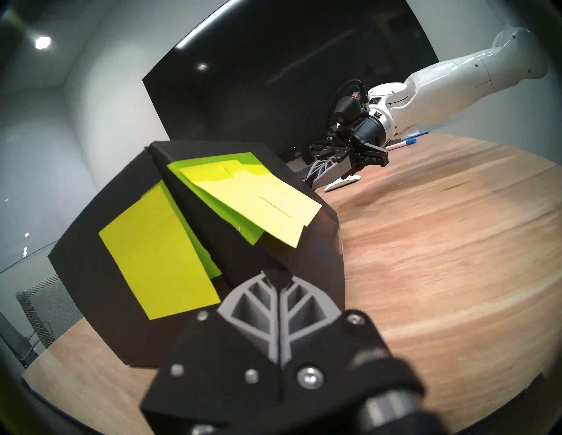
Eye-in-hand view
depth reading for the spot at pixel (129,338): 175 mm
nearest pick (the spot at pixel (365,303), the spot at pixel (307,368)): The spot at pixel (307,368)
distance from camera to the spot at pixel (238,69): 1146 mm
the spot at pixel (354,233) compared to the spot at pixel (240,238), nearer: The spot at pixel (240,238)
